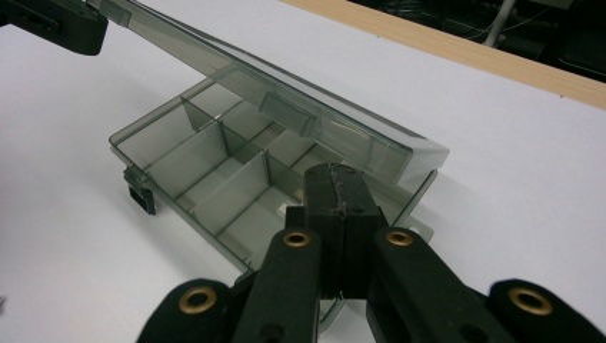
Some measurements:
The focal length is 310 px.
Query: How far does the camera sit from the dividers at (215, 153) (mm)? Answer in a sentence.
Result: From the viewpoint of this photo, the dividers at (215, 153) is 247 mm away.
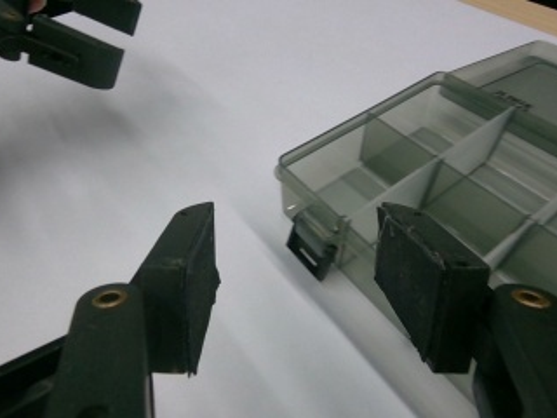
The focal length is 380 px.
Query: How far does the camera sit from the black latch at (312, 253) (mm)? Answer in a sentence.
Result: From the viewpoint of this photo, the black latch at (312, 253) is 188 mm away.
